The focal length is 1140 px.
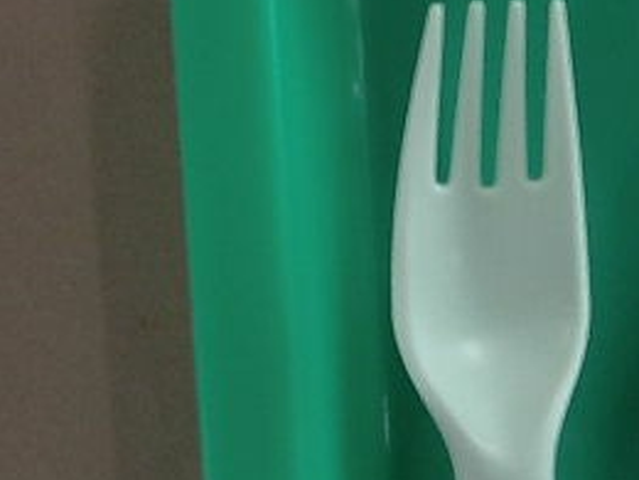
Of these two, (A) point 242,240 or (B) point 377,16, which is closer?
(A) point 242,240

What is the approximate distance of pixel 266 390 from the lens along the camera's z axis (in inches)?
6.34

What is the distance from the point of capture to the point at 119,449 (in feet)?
0.653

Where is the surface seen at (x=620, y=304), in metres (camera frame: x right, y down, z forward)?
(0.050, 0.011, 0.187)

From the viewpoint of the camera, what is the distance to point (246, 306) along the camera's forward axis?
0.160 meters

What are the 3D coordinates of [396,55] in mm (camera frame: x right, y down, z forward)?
(12, -30, 183)

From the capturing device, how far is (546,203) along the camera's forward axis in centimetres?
16.1

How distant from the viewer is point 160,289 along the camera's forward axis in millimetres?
195

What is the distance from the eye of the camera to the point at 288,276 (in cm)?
16.0

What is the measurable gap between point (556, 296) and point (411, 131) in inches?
1.34

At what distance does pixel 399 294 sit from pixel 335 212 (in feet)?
0.076

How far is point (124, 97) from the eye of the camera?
19.1cm

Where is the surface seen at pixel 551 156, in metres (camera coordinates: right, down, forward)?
(0.034, -0.012, 0.166)

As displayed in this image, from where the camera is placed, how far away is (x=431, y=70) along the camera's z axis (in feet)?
0.576

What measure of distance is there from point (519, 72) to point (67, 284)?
0.083 metres

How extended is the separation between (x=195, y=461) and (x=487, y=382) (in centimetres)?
6.8

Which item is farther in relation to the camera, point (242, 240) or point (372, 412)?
point (372, 412)

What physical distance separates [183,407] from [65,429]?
20 millimetres

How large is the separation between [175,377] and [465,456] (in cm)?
6.7

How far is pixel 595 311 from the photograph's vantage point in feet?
0.615
